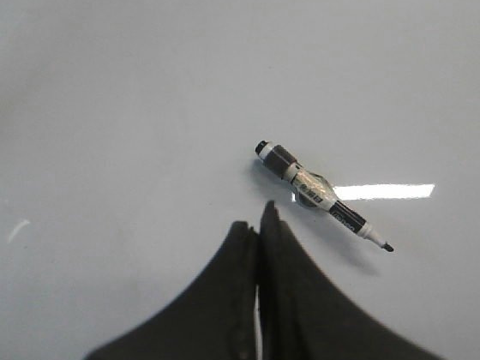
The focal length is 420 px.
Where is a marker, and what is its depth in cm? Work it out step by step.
Pixel: (315, 190)
Endpoints: (256, 146), (393, 250)
Span in pixels = sqrt((393 - 256)^2 + (250 - 146)^2) = 172 px
True span ≈ 13.8 cm
Depth = focal length * true span / span in pixels = 420 * 13.8 / 172 = 33.7 cm
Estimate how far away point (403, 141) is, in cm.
37.5
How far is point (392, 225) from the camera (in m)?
0.361
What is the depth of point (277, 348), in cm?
7.9
